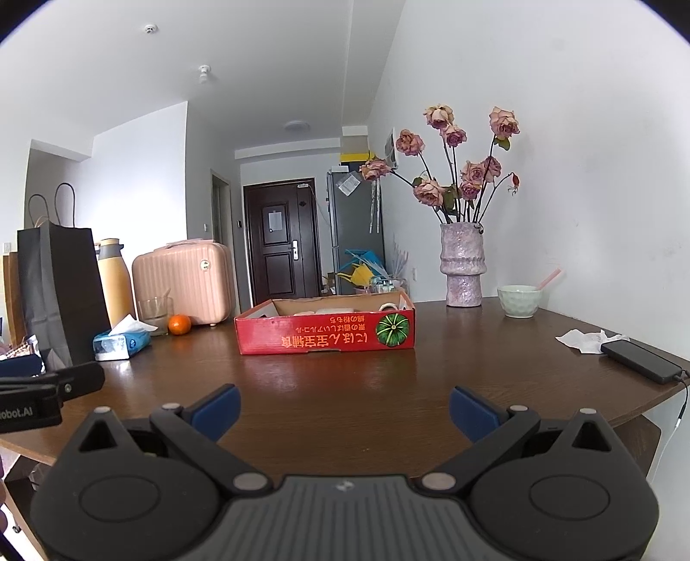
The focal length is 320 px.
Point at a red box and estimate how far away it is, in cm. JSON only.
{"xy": [269, 328], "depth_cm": 56.7}
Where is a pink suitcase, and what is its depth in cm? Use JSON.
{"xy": [195, 269], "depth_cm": 82.9}
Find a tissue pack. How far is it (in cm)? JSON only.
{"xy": [123, 345], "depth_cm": 58.1}
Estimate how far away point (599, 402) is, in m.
0.275
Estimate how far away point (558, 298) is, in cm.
71.4
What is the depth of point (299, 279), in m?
5.215
